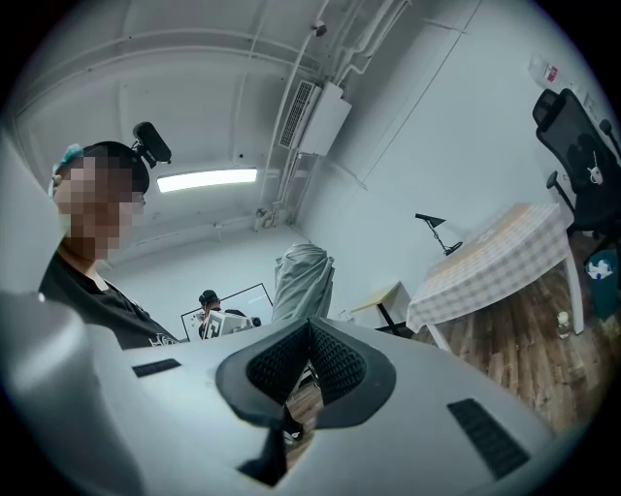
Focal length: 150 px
Let me know the depth of the surface at (409, 172). [feet] No need to be exact. Leave out the unit.
5
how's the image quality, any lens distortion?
Yes, it's a strong fisheye view with dark corners and curved lines.
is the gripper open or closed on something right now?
The gripper jaws aren't holding anything that can be seen.
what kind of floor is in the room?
brown wood-look planks
